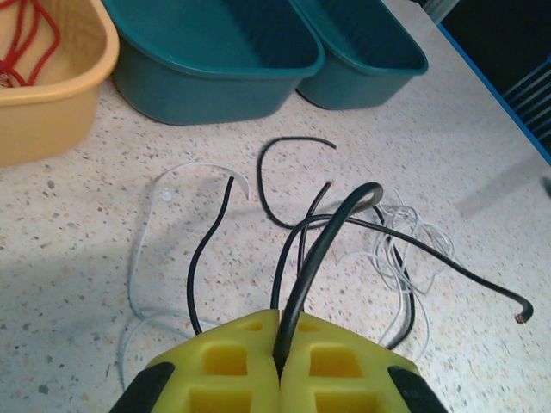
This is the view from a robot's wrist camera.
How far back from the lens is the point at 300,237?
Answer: The camera sees the point at 300,237 at a depth of 24.7 centimeters.
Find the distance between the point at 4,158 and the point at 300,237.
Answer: Between the point at 4,158 and the point at 300,237, the distance is 18.0 centimeters.
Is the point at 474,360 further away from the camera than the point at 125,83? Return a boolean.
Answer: True
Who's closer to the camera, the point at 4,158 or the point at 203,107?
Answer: When the point at 4,158 and the point at 203,107 are compared by distance to the camera, the closer is the point at 4,158.
